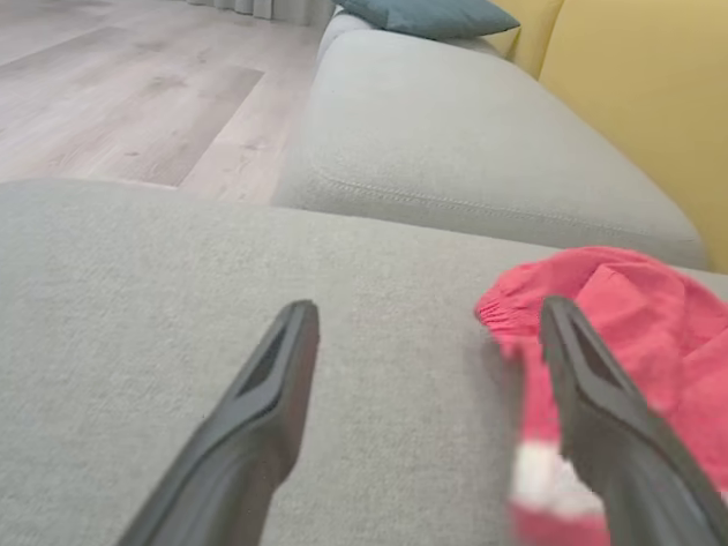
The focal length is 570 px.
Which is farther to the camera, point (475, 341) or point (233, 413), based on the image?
point (475, 341)

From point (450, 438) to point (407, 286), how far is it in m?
0.13

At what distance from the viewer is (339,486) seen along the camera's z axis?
0.782 ft

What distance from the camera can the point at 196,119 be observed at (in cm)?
171.8

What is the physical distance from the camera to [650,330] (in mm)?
283

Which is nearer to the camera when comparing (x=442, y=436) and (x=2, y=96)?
(x=442, y=436)

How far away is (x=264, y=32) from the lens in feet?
10.18

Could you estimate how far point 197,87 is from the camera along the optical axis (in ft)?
6.54

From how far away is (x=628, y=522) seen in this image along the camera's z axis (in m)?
0.07

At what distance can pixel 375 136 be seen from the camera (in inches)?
28.35

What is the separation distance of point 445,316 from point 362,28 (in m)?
1.46

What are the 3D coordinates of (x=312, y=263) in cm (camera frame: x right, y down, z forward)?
(-3.4, -0.6, 39.0)

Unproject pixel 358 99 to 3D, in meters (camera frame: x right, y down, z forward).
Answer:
(-0.007, -0.265, 0.865)

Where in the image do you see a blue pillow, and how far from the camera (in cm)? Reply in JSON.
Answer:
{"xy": [413, 6], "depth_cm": 159.2}

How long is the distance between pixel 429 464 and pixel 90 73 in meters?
2.04

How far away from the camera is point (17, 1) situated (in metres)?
2.66

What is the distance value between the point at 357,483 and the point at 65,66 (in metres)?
2.10

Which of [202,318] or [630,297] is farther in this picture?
[202,318]
